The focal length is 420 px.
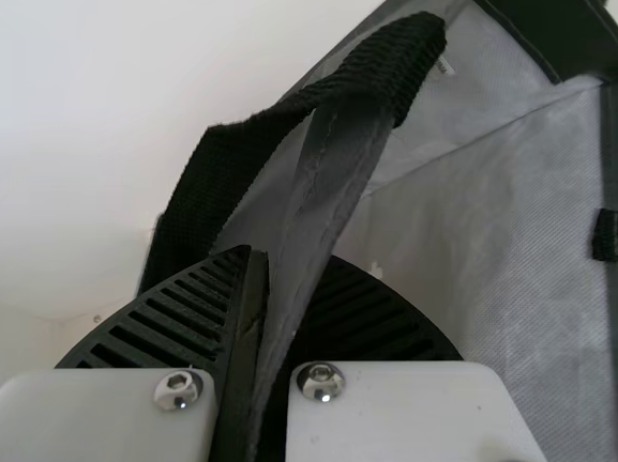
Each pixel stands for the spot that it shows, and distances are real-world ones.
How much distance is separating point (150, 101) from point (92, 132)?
7.2 cm

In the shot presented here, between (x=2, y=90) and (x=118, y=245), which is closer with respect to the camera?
(x=2, y=90)

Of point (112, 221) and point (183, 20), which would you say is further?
point (112, 221)

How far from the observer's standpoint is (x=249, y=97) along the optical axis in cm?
42.9

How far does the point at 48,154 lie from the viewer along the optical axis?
430 mm

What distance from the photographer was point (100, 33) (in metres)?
0.34

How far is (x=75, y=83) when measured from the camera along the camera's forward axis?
14.65 inches

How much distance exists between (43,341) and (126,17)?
62.7 centimetres

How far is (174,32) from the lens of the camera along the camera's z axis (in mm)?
355

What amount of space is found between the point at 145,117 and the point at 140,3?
11.7 centimetres

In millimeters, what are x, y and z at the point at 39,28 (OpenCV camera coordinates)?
(-218, -164, 327)

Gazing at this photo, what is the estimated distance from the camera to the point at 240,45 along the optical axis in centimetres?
38.0

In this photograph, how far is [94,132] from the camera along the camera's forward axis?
42.1 cm

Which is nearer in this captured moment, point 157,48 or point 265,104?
point 157,48

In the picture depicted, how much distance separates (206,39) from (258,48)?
0.05m

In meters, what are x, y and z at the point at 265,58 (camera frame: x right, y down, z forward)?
(-0.042, -0.166, 0.396)

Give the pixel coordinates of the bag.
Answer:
(495, 196)

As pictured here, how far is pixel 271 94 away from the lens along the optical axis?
1.414ft
